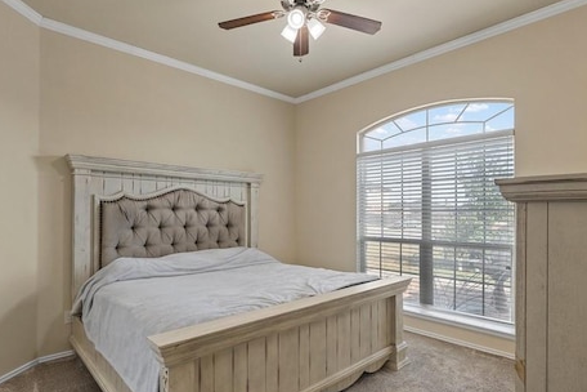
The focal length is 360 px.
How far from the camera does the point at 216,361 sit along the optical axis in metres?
1.57

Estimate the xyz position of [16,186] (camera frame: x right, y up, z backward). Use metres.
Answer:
(-1.89, 0.05, -2.62)

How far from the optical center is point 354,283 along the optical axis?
2.32 meters

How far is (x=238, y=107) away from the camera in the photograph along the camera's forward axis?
13.1 feet

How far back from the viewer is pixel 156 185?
3273mm

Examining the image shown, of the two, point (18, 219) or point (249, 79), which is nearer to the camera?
point (18, 219)

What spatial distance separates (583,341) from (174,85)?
11.8 feet

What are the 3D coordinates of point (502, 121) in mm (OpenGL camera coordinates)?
(1672, 584, -2744)

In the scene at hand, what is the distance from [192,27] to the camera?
2926 mm

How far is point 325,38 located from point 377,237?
1911 millimetres

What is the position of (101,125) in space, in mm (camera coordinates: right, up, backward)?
(-1562, 563, -3111)

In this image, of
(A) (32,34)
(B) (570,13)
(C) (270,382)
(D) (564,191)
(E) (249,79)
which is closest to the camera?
(D) (564,191)

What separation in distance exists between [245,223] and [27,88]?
2.03 metres

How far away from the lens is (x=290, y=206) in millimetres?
4377

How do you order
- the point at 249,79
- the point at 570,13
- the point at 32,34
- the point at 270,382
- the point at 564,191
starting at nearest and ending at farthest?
the point at 564,191, the point at 270,382, the point at 570,13, the point at 32,34, the point at 249,79

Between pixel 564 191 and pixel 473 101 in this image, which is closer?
pixel 564 191

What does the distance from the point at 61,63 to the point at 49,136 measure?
0.57 meters

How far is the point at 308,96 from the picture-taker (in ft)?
14.2

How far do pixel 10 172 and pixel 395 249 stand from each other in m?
3.11

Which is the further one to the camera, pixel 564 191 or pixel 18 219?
pixel 18 219

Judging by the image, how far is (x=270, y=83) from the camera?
4.03 m

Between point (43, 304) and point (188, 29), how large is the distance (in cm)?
235

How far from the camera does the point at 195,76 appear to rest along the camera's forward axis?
3675 millimetres
